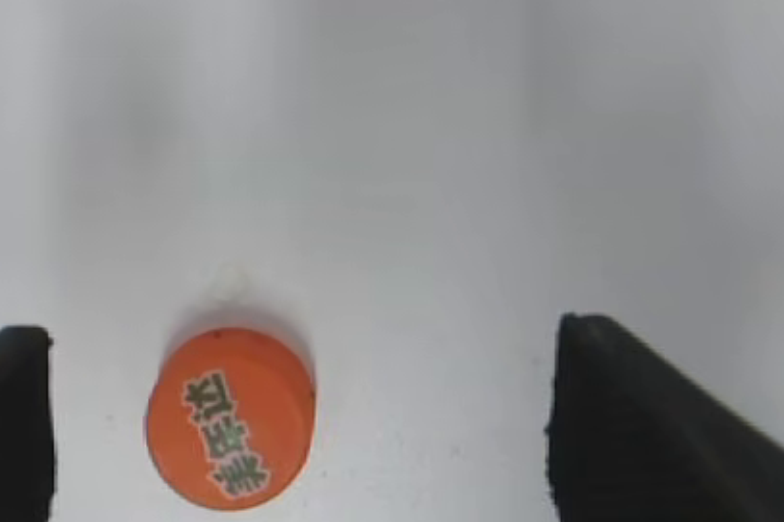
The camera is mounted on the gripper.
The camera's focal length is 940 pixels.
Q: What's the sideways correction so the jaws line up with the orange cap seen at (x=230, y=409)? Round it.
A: I need to move sideways to line up with the orange cap seen at (x=230, y=409), and the move is 1 cm to the left.
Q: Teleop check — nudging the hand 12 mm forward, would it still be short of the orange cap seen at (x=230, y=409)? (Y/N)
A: Y.
